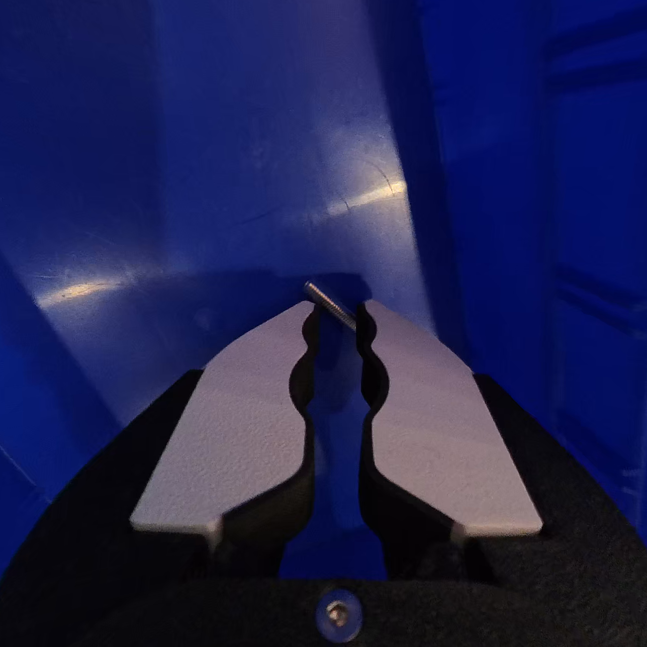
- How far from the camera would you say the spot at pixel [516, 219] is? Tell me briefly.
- Somewhere near 4.2 inches.
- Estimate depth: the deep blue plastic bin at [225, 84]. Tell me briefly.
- Close to 4.6 inches.
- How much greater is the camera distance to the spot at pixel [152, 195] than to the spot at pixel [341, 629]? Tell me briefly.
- 2.9 inches more distance.
